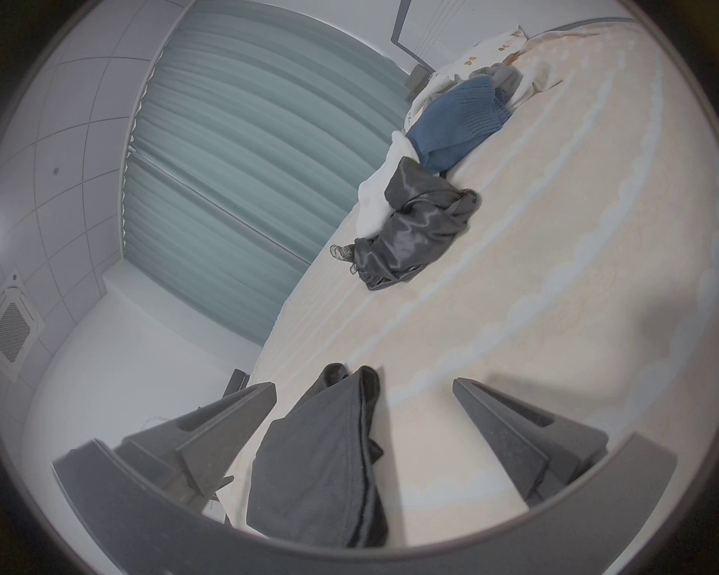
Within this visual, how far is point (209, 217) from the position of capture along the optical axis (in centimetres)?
147.7

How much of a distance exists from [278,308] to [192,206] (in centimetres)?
139.9

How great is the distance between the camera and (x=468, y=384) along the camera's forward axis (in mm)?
78

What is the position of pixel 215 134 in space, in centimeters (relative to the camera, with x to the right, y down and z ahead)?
(-114.8, -122.4, 106.6)

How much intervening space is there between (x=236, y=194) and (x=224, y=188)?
0.128m

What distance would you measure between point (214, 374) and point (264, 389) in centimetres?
284.1

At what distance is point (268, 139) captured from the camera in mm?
1143

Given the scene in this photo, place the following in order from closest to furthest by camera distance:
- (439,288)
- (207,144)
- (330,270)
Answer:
(439,288) → (330,270) → (207,144)

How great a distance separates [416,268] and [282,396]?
0.405 metres

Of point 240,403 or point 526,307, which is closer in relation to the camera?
point 240,403

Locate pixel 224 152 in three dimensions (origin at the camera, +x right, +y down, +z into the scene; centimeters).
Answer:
(-108.4, -109.2, 116.0)

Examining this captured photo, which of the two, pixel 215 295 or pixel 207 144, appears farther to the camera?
pixel 215 295

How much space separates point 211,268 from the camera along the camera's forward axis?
70.92 inches

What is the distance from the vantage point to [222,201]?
4.606ft

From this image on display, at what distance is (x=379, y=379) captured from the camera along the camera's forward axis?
17.6 centimetres

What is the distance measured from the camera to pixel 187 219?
1.470m

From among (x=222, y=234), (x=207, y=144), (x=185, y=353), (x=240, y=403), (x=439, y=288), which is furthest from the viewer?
(x=185, y=353)

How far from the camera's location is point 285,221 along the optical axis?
1.545 meters

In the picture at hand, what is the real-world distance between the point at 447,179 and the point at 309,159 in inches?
53.52

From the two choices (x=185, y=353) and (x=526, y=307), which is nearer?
(x=526, y=307)

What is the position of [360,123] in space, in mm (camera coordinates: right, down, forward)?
(8, -1155, 1110)

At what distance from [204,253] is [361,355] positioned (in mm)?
2243

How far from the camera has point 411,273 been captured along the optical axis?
21.5 centimetres
